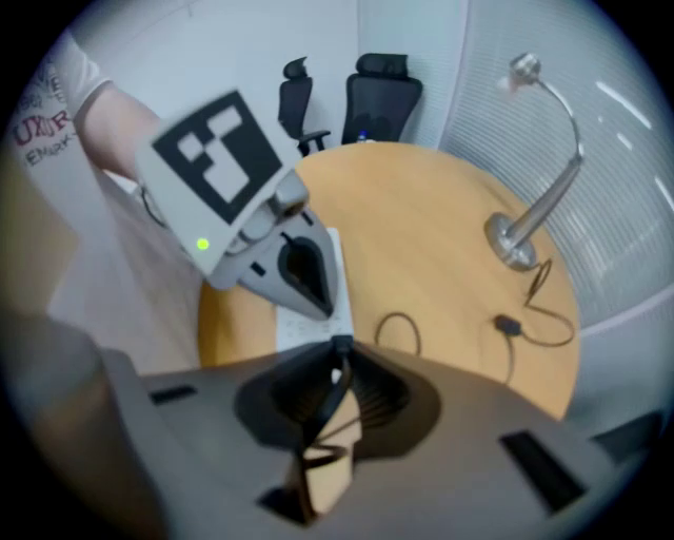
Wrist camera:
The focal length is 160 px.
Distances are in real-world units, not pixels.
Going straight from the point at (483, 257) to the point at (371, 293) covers 25.1 cm.
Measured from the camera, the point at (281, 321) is 19.1 cm away.
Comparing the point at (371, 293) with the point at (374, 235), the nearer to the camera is the point at (371, 293).
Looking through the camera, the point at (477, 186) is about 37.1 cm away.
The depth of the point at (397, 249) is 26.1 cm.
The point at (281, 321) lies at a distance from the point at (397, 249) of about 21.1 cm.
